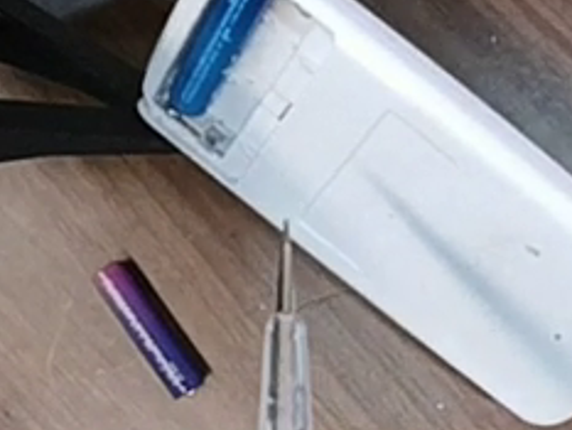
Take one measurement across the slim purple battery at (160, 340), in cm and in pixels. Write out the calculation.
Real size ≈ 4.3 cm
Edges: (109, 266), (195, 389)
Size in the image = √((195 - 109)² + (389 - 266)²) = 150 px
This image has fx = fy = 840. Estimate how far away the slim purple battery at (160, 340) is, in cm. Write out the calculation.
Depth = focal length × real size / size in the image = 840 × 4.3 / 150 = 24.1 cm
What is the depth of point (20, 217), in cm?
24.6
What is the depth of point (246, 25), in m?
0.179
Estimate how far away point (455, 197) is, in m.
0.168
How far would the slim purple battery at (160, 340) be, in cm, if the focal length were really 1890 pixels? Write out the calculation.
Depth = focal length × real size / size in the image = 1890 × 4.3 / 150 = 54.2 cm
